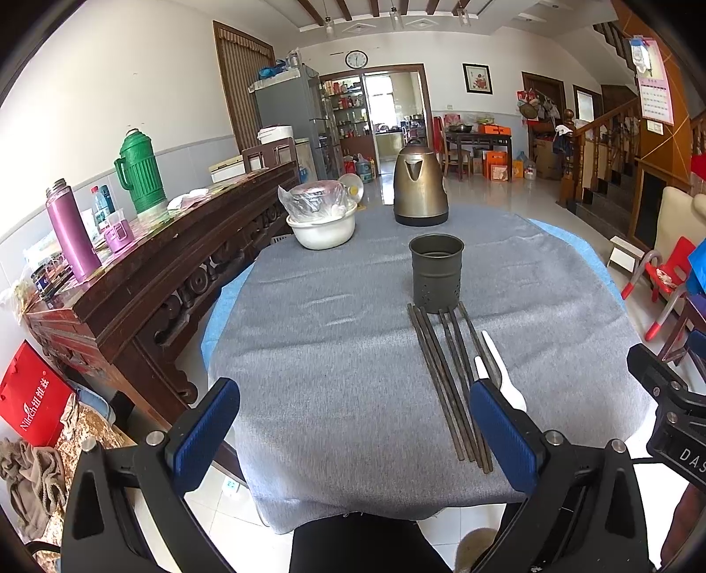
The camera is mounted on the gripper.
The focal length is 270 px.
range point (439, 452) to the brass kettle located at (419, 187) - 0.568 metres.
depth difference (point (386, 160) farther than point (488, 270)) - 3.892 metres.
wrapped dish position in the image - (321, 218)
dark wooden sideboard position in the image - (146, 265)
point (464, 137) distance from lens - 3.260 metres.
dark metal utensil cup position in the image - (436, 271)
